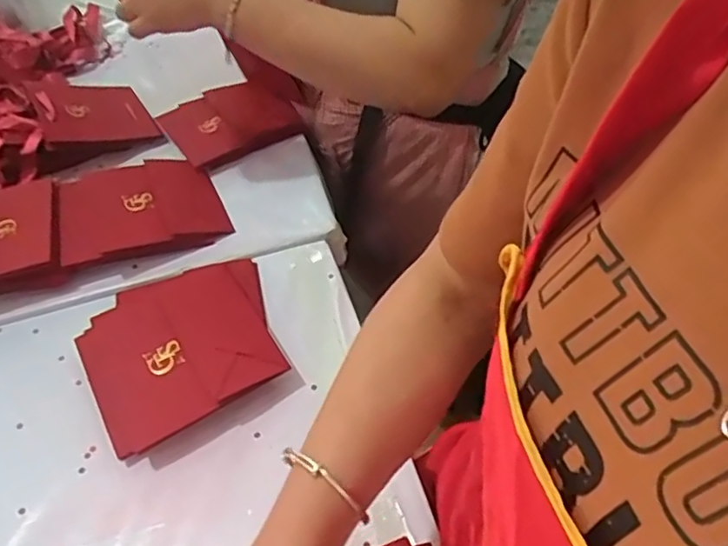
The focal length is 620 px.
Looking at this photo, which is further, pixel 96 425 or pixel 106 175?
pixel 106 175

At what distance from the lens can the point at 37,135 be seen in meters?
0.741

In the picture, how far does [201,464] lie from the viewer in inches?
19.91

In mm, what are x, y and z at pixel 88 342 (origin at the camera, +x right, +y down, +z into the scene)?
(-253, 64, 568)

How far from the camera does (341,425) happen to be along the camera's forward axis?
329mm

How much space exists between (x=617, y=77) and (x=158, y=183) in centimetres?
60.4

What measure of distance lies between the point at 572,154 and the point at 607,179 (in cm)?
2.9

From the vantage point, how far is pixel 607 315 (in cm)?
18.3

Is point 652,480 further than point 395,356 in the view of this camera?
No

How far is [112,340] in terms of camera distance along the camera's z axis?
1.848 feet

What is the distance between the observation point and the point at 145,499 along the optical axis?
0.488 meters

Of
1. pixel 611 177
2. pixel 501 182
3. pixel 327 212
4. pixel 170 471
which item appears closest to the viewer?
pixel 611 177

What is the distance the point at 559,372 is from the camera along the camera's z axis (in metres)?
0.191

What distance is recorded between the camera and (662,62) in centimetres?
18.1

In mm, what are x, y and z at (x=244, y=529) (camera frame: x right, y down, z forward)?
(-89, 192, 464)

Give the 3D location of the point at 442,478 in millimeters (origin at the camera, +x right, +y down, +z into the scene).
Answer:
(60, 158, 477)

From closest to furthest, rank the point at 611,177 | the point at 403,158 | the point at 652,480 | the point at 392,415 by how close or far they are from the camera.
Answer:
the point at 652,480 < the point at 611,177 < the point at 392,415 < the point at 403,158

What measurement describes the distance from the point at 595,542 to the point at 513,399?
49 millimetres

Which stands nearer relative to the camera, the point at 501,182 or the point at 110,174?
the point at 501,182

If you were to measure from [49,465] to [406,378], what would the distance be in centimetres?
34.3

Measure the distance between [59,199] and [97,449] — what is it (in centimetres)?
29.8

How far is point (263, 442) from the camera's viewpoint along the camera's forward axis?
0.512 m

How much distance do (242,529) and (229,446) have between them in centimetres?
7.3
